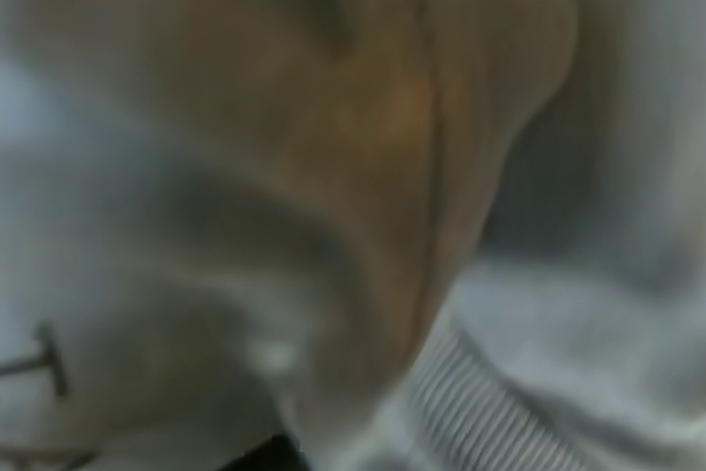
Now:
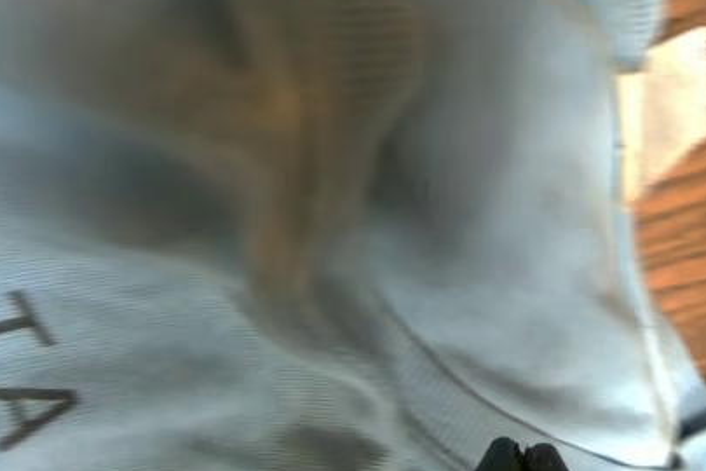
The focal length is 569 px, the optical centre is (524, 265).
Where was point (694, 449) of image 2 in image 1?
out of view
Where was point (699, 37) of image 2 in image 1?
out of view
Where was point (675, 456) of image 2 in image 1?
out of view
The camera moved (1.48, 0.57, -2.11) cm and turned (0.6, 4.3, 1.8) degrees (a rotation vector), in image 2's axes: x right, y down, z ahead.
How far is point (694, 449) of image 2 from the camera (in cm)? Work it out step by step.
Same point in image 1: out of view, so can't triangulate
Estimated depth ≈ 19.9 cm
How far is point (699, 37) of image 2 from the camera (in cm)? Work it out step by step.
Same point in image 1: out of view, so can't triangulate
Estimated depth ≈ 14.0 cm
